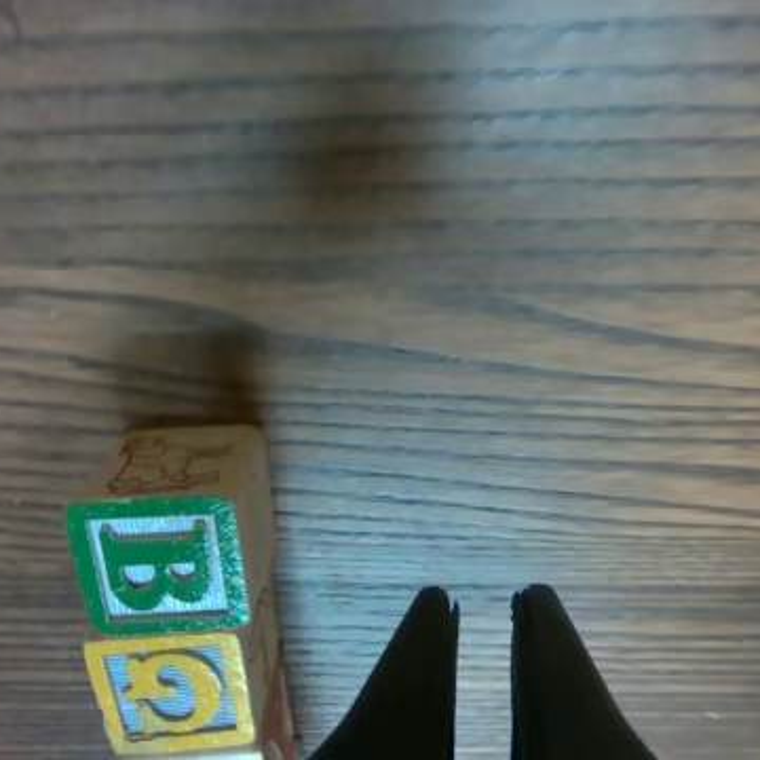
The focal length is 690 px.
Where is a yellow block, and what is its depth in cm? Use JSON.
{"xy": [169, 678], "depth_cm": 13.4}
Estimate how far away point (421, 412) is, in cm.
15.2
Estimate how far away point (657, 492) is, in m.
0.166
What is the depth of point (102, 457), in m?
0.149
